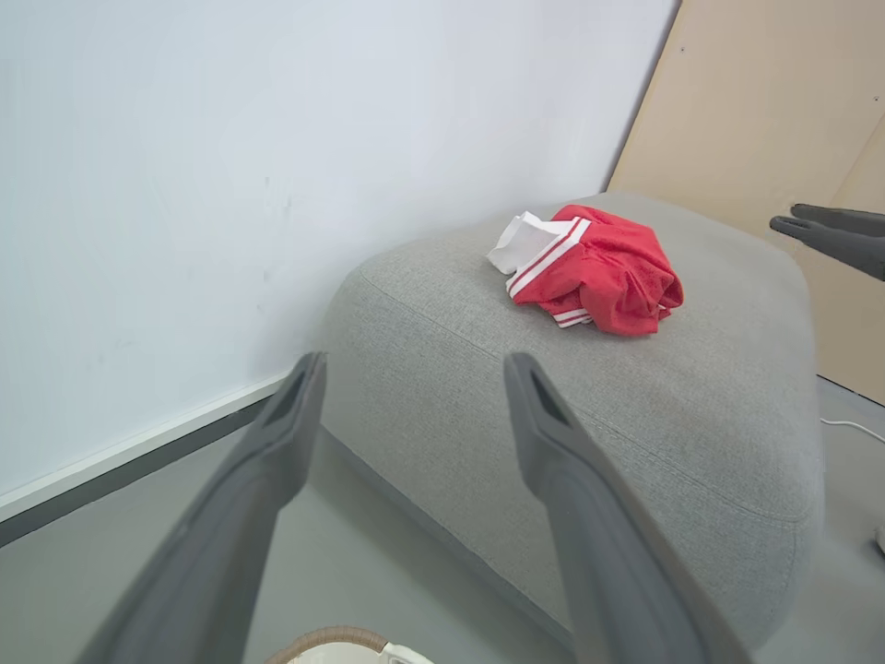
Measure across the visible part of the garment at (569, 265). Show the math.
Actual size ~ 19.2 cm
Endpoints: (489, 255), (679, 280)
Size in pixels = sqrt((679 - 489)**2 + (280 - 255)**2) = 192 px
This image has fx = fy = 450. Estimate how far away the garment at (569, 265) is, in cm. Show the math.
Distance from the camera = focal length * actual size / size in pixels = 450 * 19.2 / 192 = 45.0 cm
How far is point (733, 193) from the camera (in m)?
1.211
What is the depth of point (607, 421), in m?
0.394
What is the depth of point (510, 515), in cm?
43.7
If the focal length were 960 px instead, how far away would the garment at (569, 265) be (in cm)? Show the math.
Distance from the camera = focal length * actual size / size in pixels = 960 * 19.2 / 192 = 96.0 cm
